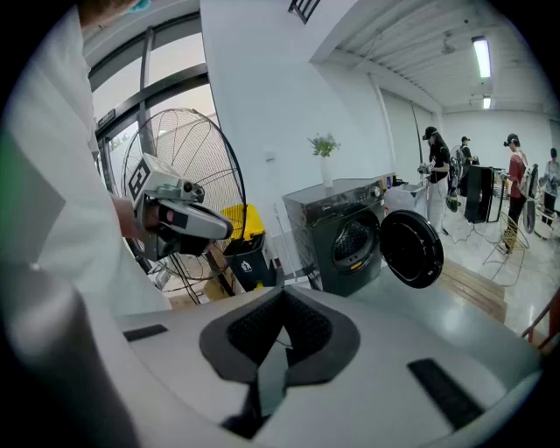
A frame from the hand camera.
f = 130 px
what is distance of pixel (333,126) to the camera
In feet, please.
4.3
What's the depth to pixel (374,290)? In feet, please.
3.0
please estimate depth for pixel (195,141)
In feet, please.
4.0
distance from pixel (374,290) to pixel (171,277)? In feet, please.
6.1
Compute the norm of the vector from pixel (195,141) to pixel (226,273). In feet, please.
5.0
Tell me the distance from the camera to pixel (232,132). In feet, please.
3.5
